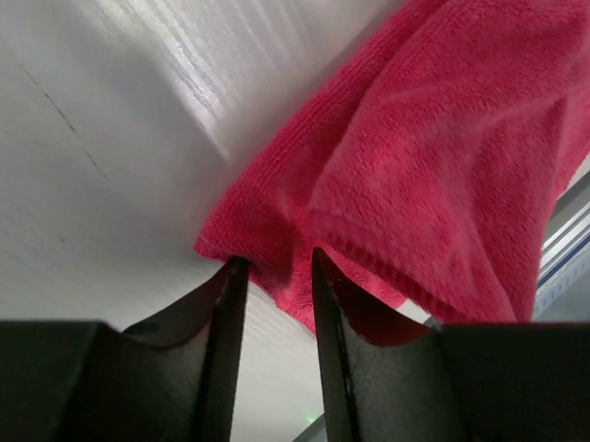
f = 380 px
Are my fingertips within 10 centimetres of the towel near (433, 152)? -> Yes.
